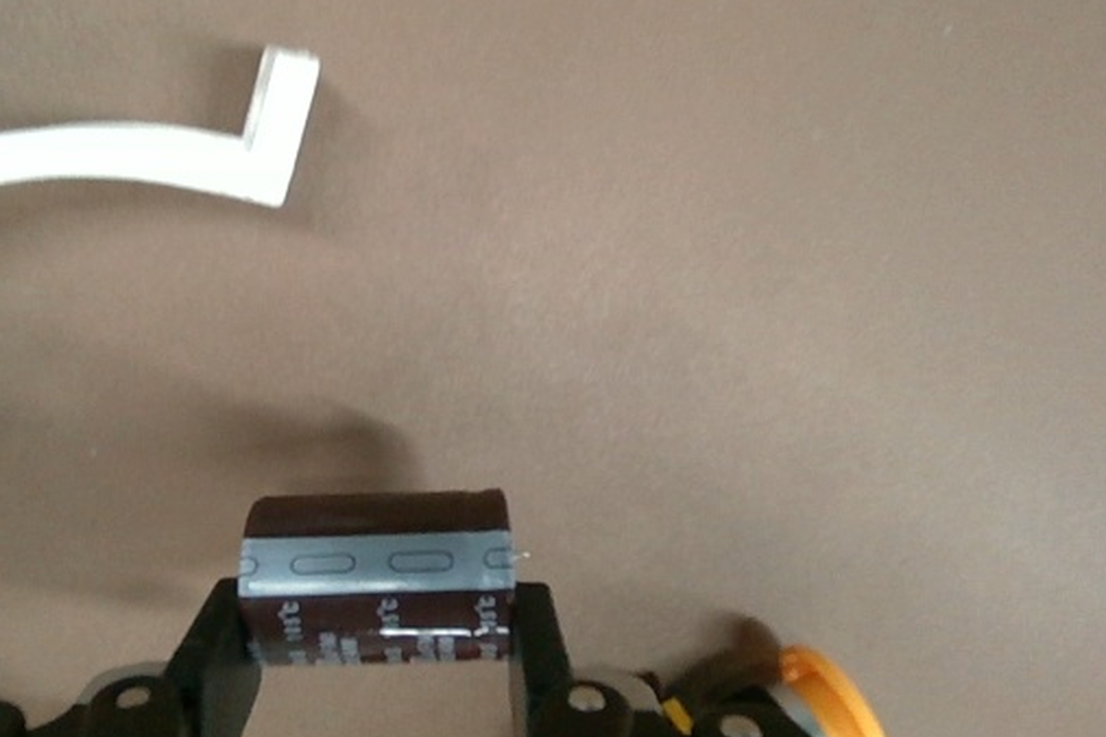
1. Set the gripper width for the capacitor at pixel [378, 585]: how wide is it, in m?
Around 0.029 meters across.
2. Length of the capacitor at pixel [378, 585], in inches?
That's around 1.8 inches.
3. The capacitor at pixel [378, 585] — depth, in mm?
Around 138 millimeters.
